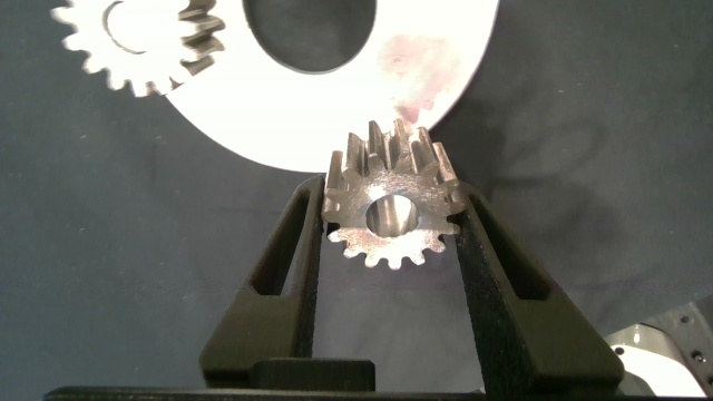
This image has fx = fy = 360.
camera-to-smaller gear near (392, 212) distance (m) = 0.11
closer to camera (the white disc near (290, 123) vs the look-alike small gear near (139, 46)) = look-alike small gear
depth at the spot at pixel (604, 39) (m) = 0.15
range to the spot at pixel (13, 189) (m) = 0.18
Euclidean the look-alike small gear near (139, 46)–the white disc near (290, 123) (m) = 0.06
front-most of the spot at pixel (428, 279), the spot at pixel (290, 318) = spot at pixel (290, 318)
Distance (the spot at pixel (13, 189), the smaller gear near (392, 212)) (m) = 0.19
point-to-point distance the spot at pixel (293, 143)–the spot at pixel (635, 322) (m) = 0.25
